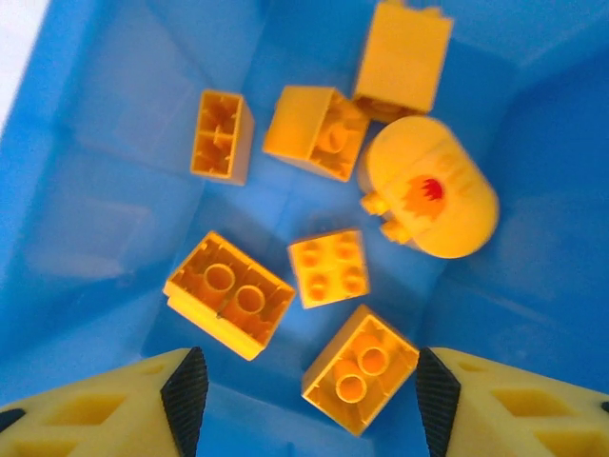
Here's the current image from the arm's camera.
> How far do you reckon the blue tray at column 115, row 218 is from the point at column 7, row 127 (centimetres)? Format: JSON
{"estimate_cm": 4.0}
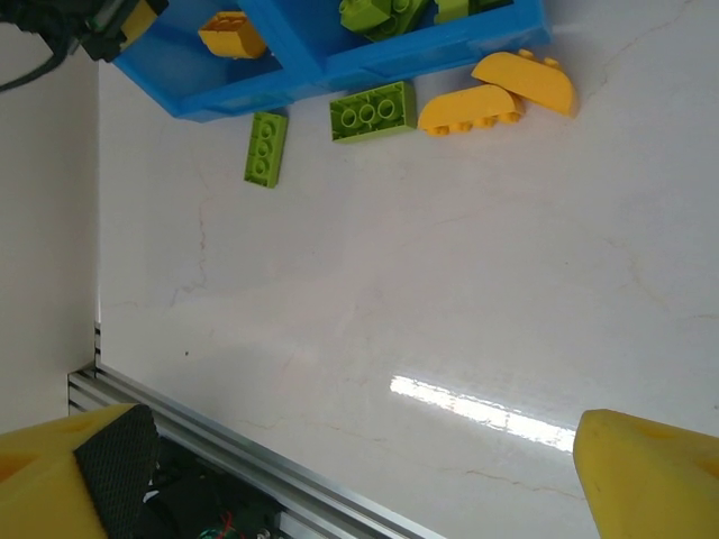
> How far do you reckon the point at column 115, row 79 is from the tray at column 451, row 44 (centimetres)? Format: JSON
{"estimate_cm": 43.9}
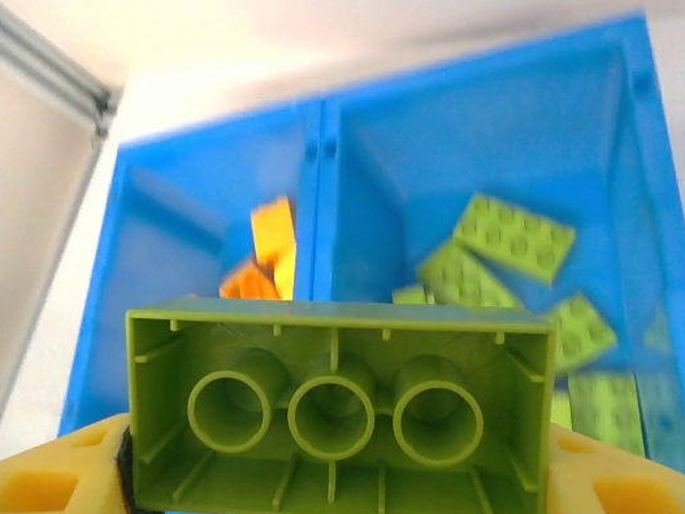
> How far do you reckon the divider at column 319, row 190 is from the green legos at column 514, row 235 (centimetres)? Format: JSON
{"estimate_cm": 12.3}
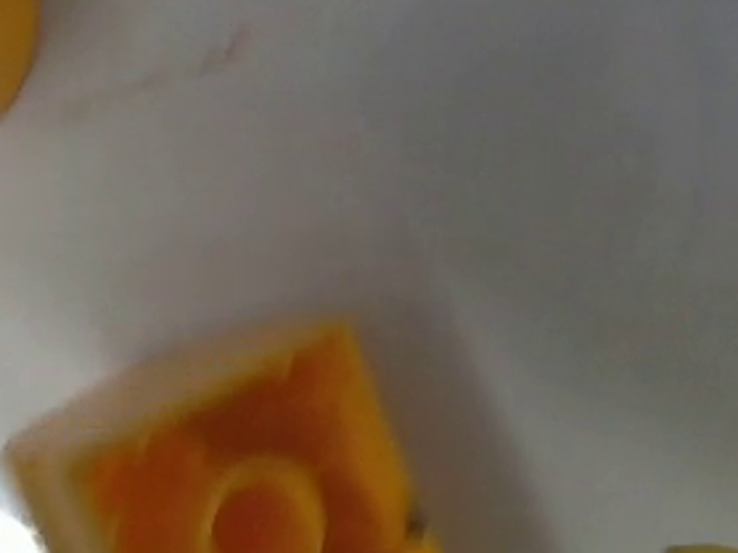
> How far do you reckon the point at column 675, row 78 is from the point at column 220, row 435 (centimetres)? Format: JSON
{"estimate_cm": 6.0}
